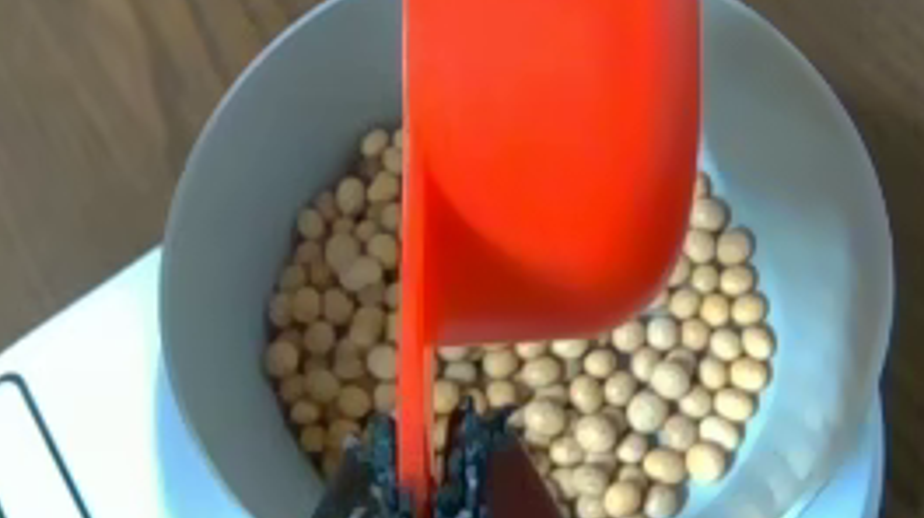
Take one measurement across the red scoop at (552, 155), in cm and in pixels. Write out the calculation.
True size ≈ 2.6 cm
Endpoints: (407, 153), (694, 158)
Apparent size = √((694 − 407)² + (158 − 153)²) = 287 px
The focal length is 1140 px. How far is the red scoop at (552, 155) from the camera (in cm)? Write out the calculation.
Depth = focal length × true size ÷ apparent size = 1140 × 2.6 ÷ 287 = 10.3 cm
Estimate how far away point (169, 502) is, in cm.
22.6
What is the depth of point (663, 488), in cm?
20.2
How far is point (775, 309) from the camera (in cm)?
21.5
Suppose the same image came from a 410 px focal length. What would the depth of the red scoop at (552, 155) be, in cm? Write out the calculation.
Depth = focal length × true size ÷ apparent size = 410 × 2.6 ÷ 287 = 3.7 cm
